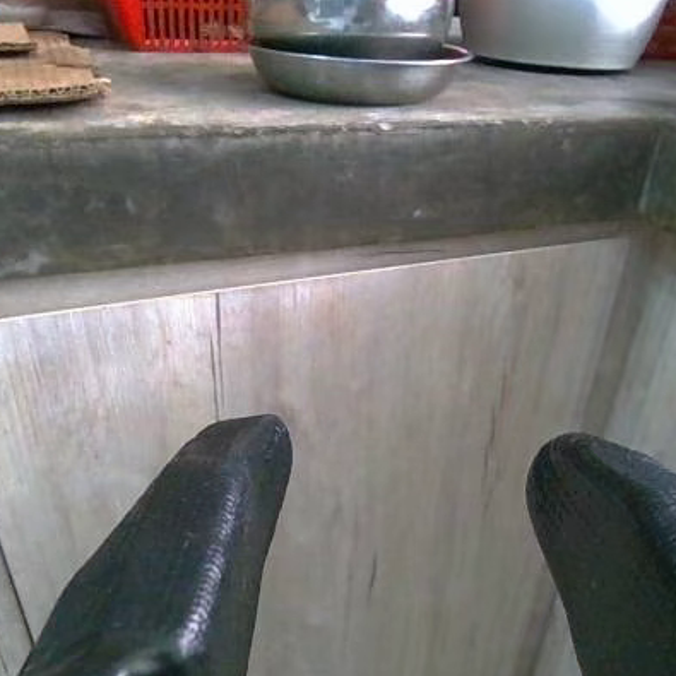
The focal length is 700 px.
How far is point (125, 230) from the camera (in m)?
0.38
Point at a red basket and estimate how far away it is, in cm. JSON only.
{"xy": [183, 12], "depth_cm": 63.6}
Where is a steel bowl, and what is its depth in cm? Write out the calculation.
Position in the image: (344, 81)
Edge pixels: (260, 75), (452, 75)
Apparent span = 452 − 260 = 192 px
Actual span ≈ 12.5 cm
Depth = focal length × actual span ÷ apparent span = 700 × 12.5 ÷ 192 = 45.6 cm
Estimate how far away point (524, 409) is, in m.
0.58
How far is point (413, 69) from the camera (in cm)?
42.5
